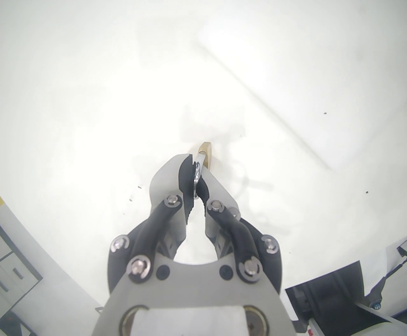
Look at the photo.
point (278, 236) z-depth:
20 cm
lens-to-point (300, 176) distance:
17 cm
3D distance between point (61, 220) and point (48, 91):
18 cm
point (48, 91) observed depth:
16 cm
farther from viewpoint point (61, 220) vs point (329, 170):
point (61, 220)
